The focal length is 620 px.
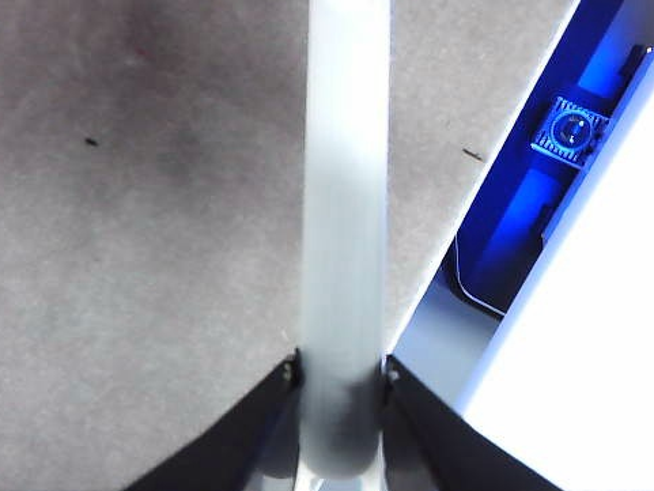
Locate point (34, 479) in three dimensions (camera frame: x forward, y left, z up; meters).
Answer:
(0.292, 0.136, -0.109)

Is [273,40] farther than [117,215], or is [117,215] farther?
[117,215]

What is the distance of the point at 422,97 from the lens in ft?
0.788

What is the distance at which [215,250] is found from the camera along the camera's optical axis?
0.262 m

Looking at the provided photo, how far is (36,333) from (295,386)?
200 millimetres

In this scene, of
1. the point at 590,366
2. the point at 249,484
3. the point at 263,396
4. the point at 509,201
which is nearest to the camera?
the point at 249,484

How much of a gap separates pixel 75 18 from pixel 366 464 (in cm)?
21.9

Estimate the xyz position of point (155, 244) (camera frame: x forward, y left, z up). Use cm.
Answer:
(26.5, 7.3, 0.1)

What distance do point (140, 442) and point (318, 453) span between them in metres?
0.189

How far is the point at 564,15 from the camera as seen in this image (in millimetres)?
228

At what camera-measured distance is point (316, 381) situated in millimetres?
119

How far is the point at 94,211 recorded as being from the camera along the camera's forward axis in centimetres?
26.6

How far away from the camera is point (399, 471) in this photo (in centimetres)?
11.0

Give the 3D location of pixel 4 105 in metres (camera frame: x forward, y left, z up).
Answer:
(0.264, 0.135, 0.059)

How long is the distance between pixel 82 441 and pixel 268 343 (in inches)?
3.96

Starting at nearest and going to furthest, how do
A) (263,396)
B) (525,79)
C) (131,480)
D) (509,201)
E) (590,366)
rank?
(263,396) < (525,79) < (590,366) < (131,480) < (509,201)

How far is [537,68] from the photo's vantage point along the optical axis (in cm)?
23.3

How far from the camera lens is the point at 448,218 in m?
0.246

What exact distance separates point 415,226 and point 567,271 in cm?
6.5

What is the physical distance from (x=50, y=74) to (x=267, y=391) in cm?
20.5

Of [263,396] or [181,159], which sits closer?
[263,396]

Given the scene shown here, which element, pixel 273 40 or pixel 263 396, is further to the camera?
pixel 273 40

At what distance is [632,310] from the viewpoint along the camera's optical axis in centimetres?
24.9
